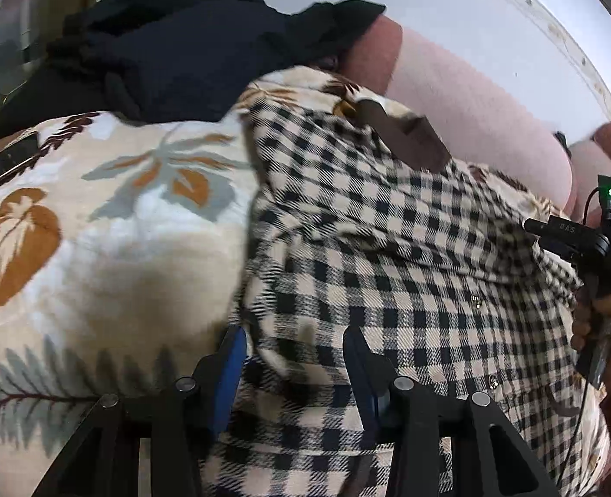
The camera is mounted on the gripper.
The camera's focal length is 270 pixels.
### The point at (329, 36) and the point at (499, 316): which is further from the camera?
The point at (329, 36)

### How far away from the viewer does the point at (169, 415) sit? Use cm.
Approximately 5.6 cm

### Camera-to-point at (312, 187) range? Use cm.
Approximately 21.3 cm

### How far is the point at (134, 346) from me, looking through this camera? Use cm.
Approximately 11.4 cm

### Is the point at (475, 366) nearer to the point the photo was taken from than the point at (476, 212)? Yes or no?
Yes

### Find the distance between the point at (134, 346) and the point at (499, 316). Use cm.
Approximately 32.1 cm

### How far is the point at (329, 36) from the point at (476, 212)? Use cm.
Approximately 39.1 cm

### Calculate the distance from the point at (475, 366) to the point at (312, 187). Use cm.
Approximately 20.6 cm

